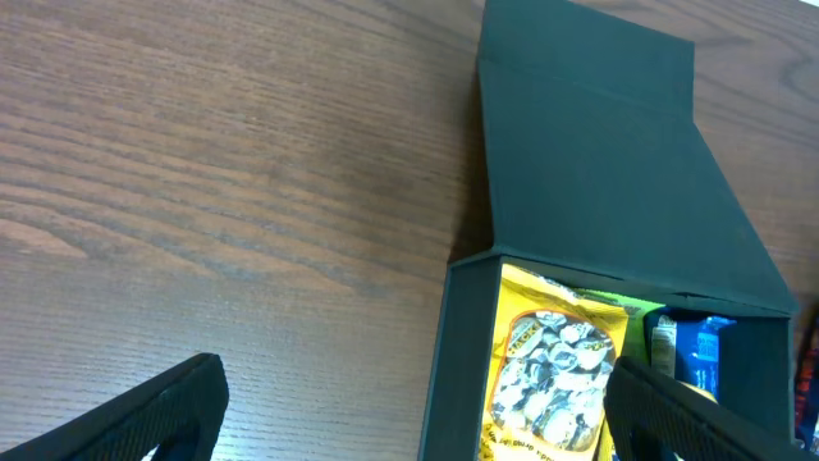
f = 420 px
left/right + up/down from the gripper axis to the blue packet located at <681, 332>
18.2 centimeters right and 11.1 centimeters down
